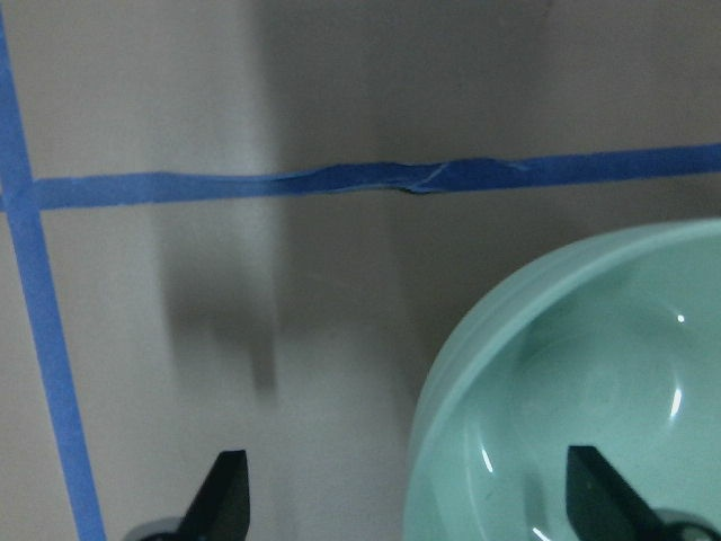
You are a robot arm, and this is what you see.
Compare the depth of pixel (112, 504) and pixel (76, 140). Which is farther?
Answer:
Pixel (112, 504)
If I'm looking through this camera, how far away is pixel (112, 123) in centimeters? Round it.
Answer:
16 centimetres
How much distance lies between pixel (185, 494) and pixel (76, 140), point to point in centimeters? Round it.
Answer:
13 centimetres
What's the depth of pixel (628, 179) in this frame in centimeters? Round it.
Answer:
18 centimetres
